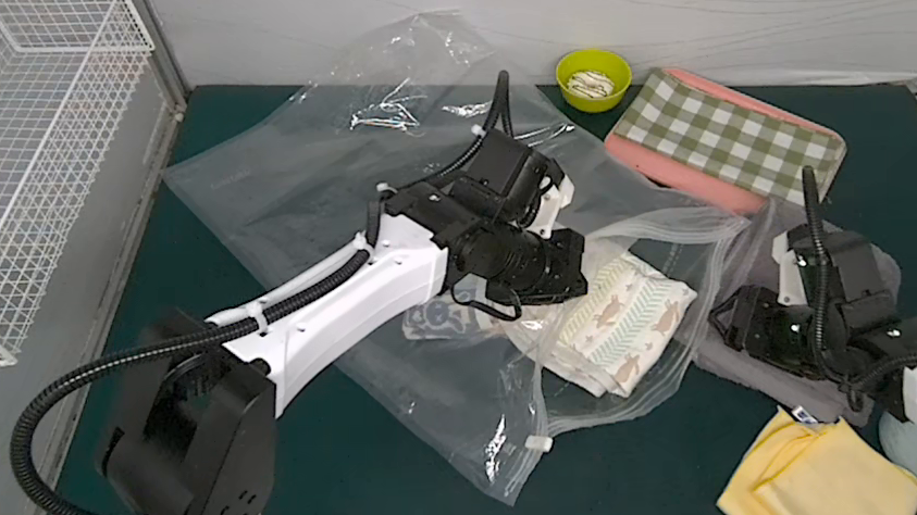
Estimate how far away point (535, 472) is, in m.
0.77
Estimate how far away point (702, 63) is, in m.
1.24
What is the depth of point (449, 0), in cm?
114.5
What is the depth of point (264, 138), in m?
1.16
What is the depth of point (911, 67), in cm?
126.9
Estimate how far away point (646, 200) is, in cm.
105.2
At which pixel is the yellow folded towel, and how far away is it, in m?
(829, 498), 0.840 m
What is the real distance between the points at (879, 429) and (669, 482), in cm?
24.8
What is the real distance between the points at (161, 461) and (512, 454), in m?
0.40
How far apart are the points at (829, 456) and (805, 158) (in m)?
0.44
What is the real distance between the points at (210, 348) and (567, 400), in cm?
51.6
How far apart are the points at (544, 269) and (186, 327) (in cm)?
35.5
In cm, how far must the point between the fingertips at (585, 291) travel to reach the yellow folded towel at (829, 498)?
33.6
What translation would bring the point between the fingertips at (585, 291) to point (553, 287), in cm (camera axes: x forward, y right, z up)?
-9.7, -3.8, 2.0
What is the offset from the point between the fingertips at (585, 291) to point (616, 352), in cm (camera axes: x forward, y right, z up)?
6.4, 4.0, -8.0
